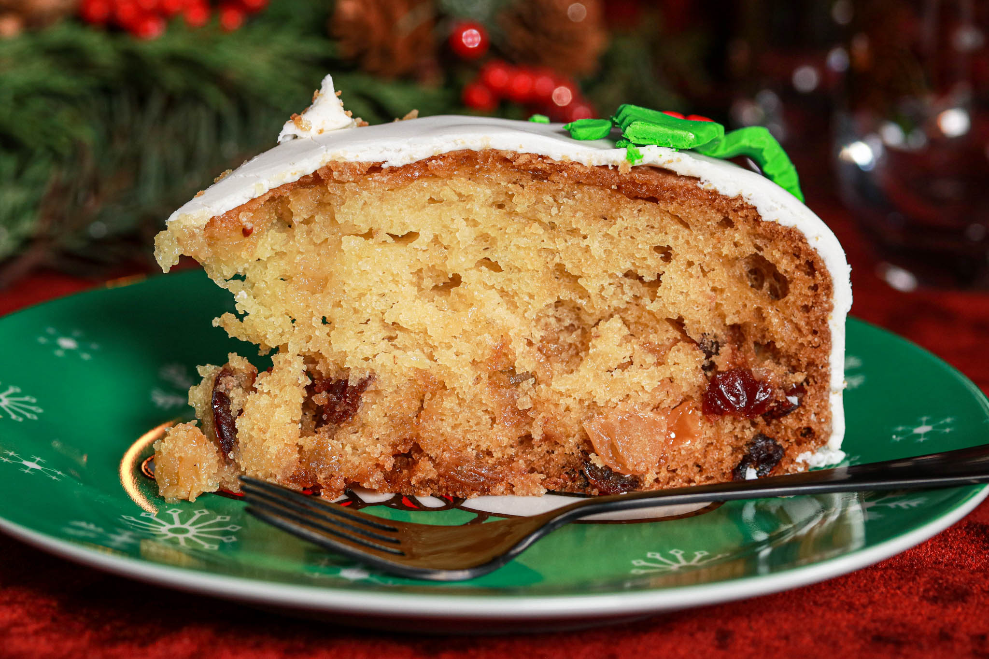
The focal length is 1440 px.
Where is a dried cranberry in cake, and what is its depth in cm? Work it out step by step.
Location: (737, 394)
Edge pixels: (704, 394), (771, 394)
Apparent size = 771 − 704 = 67 px
Actual size ≈ 1.3 cm
Distance = focal length × actual size / apparent size = 1440 × 1.3 / 67 = 27.9 cm
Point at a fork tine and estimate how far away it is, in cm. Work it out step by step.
Location: (312, 511)
Edge pixels: (242, 489), (401, 540)
Apparent size = √((401 − 242)² + (540 − 489)²) = 167 px
Actual size ≈ 2.6 cm
Distance = focal length × actual size / apparent size = 1440 × 2.6 / 167 = 22.4 cm
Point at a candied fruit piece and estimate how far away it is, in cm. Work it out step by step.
Location: (628, 440)
Edge pixels: (584, 429), (666, 443)
Apparent size = √((666 − 584)² + (443 − 429)²) = 83 px
Actual size ≈ 1.5 cm
Distance = focal length × actual size / apparent size = 1440 × 1.5 / 83 = 26.0 cm
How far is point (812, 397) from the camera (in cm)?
27.0
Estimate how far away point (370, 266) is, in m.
0.26
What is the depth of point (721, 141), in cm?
26.2
